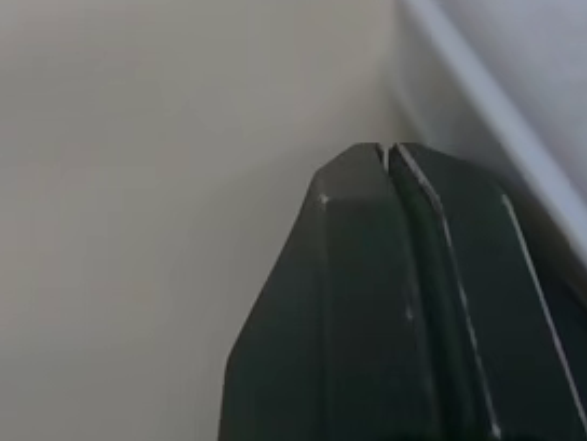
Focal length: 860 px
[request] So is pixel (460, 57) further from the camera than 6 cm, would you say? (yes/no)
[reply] Yes
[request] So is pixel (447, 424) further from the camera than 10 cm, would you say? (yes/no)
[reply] No
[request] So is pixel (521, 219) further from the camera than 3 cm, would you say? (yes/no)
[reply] Yes
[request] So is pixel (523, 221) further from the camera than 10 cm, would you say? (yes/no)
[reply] No
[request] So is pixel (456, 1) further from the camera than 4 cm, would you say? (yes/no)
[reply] Yes
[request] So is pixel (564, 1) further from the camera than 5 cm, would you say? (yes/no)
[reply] Yes
